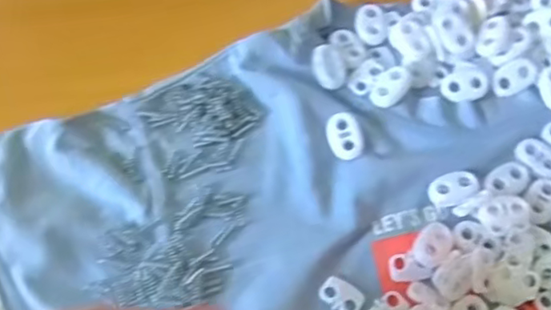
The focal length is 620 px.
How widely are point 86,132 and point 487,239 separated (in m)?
0.187

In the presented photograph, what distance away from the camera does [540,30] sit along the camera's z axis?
293 mm

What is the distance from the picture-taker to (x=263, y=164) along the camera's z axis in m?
0.287

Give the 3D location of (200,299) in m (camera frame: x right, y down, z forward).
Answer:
(-0.031, 0.060, 0.256)

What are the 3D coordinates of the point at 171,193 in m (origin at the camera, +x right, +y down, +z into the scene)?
(-0.046, 0.017, 0.280)

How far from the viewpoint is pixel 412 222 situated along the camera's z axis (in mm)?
267

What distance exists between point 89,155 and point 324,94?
11.2 centimetres

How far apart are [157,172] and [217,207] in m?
0.032

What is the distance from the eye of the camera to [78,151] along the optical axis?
0.948 feet

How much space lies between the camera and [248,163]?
0.942 ft

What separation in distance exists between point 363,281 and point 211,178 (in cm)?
8.3

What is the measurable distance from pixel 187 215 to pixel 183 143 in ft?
0.119

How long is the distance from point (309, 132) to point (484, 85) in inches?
3.45

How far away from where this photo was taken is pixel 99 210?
281mm

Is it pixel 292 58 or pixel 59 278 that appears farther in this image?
pixel 292 58

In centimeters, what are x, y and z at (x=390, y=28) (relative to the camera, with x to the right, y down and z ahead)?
(5.8, -6.3, 30.8)

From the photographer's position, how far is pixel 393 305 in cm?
25.3

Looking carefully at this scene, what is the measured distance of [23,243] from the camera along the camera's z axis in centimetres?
27.0

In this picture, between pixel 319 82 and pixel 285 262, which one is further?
pixel 319 82

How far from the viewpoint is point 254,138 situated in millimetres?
293
